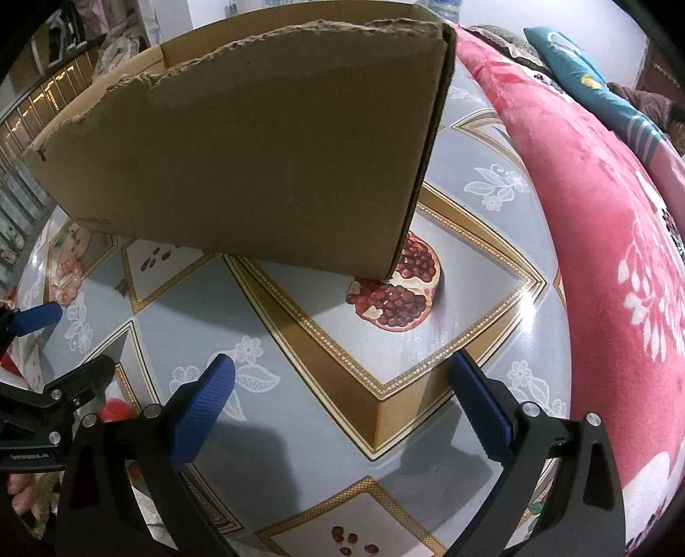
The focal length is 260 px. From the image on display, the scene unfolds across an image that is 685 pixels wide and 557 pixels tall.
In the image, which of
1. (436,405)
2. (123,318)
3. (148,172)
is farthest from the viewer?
(123,318)

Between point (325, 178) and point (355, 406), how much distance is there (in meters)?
0.089

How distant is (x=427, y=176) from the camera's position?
0.521 feet

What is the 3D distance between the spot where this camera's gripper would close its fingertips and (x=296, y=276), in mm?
46

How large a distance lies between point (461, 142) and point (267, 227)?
0.167m

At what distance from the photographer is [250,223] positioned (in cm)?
10.4

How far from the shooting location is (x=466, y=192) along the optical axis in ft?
0.486

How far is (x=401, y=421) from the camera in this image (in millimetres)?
99

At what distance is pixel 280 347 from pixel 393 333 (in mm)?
52

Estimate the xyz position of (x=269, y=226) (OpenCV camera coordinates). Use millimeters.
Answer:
(-29, -23, 104)

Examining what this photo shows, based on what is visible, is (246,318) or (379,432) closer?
(379,432)

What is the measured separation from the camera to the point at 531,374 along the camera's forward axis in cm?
9.8

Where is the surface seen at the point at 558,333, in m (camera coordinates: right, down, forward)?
(0.121, 0.028, 0.106)

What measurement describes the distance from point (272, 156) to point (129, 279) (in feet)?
0.467

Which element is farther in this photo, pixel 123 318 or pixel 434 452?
pixel 123 318

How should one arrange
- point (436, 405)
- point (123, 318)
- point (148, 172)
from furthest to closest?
point (123, 318), point (436, 405), point (148, 172)

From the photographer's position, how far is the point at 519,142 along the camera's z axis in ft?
0.644

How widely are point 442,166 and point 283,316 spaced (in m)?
0.143

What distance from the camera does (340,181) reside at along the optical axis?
7.4cm

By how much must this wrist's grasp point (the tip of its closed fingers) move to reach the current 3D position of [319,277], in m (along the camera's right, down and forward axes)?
(-0.011, -0.039, 0.002)

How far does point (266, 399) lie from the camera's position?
10.5 centimetres

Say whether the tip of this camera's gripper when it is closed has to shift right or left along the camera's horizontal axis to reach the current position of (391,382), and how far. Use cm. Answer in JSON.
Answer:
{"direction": "right", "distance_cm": 2.2}

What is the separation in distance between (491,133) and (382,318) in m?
0.190

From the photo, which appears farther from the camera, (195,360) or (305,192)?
(195,360)

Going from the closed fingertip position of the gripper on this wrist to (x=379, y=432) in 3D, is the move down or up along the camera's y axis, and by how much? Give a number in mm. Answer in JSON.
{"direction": "down", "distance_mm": 27}

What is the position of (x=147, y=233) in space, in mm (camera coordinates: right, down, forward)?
(-125, -32, 136)

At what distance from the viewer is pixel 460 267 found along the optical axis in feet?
0.420
